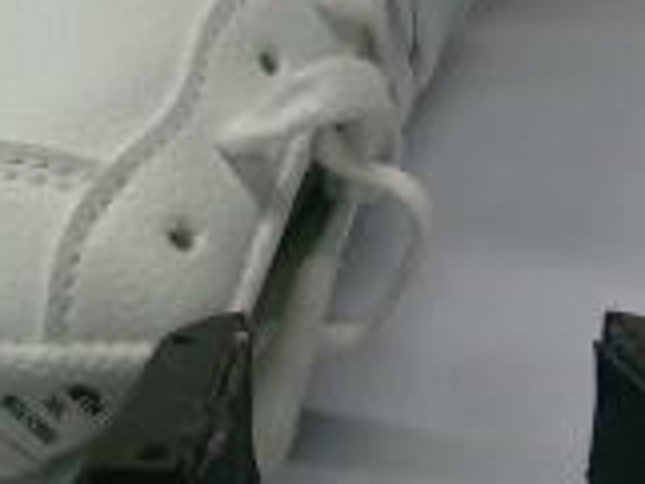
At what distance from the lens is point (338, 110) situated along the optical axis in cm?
12.1

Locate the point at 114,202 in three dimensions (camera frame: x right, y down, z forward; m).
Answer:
(-0.024, -0.005, 0.105)

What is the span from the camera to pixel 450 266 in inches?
7.63

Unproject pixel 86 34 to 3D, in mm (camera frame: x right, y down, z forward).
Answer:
(-31, -27, 118)

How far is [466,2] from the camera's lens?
20.7 cm

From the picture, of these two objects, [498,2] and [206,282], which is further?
[498,2]

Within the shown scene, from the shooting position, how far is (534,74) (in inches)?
9.36

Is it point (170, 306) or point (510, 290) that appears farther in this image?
point (510, 290)

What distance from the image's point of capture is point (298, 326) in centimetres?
13.6

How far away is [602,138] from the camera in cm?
21.5

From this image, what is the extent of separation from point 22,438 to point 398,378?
0.092m

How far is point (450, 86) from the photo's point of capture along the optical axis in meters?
0.241

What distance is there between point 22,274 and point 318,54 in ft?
0.188

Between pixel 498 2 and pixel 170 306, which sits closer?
pixel 170 306

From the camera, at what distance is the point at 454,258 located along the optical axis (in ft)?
0.640

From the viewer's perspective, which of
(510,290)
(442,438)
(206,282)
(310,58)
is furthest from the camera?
(510,290)

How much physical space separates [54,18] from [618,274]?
0.123 metres

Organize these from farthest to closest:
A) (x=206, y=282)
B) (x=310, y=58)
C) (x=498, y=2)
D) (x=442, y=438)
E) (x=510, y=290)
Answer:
(x=498, y=2) → (x=510, y=290) → (x=442, y=438) → (x=310, y=58) → (x=206, y=282)

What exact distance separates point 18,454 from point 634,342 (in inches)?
2.75

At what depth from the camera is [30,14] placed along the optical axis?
11.9cm

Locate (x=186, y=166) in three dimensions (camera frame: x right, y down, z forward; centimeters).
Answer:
(-1.7, -0.9, 11.1)

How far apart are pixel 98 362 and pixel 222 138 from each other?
3.3 centimetres

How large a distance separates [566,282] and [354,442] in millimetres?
58
